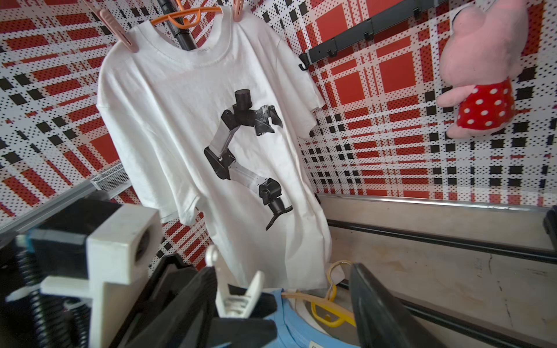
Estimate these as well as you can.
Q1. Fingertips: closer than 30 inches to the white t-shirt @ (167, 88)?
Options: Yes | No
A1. Yes

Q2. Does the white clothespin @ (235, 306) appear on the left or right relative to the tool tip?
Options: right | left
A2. left

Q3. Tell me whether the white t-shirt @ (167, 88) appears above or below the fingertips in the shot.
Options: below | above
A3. above

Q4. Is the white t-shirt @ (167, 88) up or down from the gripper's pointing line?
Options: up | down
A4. up

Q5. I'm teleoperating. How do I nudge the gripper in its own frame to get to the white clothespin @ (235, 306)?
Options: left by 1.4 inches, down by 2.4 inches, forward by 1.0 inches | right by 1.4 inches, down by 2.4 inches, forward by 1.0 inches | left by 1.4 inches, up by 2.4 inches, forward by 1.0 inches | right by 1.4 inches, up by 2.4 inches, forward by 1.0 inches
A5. left by 1.4 inches, down by 2.4 inches, forward by 1.0 inches

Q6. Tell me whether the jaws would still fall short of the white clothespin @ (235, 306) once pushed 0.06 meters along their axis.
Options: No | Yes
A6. No

